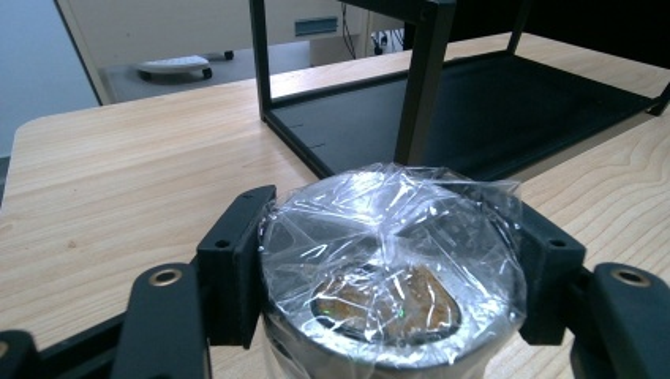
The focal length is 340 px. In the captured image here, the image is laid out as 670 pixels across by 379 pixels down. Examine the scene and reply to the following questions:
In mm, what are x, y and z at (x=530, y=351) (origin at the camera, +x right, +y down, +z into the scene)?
(113, 93, 197)

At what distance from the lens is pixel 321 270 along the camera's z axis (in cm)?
7.6

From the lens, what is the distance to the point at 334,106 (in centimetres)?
43.2

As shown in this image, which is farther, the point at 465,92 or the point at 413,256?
the point at 465,92

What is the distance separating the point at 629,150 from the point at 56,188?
1.911 ft

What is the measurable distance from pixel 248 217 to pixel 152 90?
226.6cm

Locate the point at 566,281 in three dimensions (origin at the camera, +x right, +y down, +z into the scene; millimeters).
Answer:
(50, 20, 73)

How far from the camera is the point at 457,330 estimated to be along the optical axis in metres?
0.065

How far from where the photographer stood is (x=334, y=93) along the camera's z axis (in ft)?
1.507

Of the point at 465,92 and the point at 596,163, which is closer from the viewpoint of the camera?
the point at 596,163

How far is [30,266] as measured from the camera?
232 millimetres

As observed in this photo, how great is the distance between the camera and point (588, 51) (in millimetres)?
708

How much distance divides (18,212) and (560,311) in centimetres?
36.2

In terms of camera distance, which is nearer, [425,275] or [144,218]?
[425,275]

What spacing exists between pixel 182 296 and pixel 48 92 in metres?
1.713

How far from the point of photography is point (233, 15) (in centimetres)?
145.9

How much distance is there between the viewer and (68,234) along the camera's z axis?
255mm

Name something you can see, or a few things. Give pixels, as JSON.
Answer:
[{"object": "film-covered jar", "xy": [391, 267]}]
